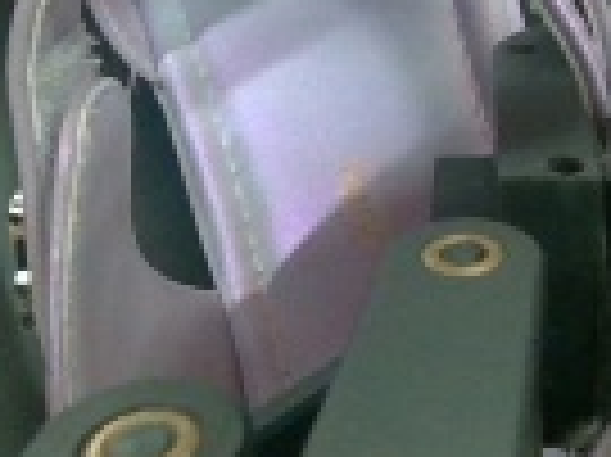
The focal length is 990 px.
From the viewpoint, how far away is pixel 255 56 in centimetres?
13.4

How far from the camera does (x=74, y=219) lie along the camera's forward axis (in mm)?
130

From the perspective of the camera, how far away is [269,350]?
0.420 ft

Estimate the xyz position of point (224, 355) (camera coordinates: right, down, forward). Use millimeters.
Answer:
(-10, 16, 136)

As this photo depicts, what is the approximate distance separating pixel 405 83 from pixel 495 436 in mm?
78

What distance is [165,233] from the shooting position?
139 millimetres

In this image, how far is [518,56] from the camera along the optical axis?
0.377ft

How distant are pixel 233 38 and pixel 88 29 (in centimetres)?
1.8

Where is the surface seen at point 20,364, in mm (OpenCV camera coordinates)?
(-46, 22, 183)

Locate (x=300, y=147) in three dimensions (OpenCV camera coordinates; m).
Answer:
(0.000, -0.011, 0.132)

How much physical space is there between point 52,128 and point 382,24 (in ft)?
0.141

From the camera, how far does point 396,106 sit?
0.131 metres

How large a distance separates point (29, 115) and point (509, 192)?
0.067m

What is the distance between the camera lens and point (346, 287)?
0.417 feet

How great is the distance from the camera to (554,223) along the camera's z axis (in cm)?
8.6

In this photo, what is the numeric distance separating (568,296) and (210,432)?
0.119ft

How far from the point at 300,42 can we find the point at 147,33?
19 millimetres

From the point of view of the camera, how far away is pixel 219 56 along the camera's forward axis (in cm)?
13.4
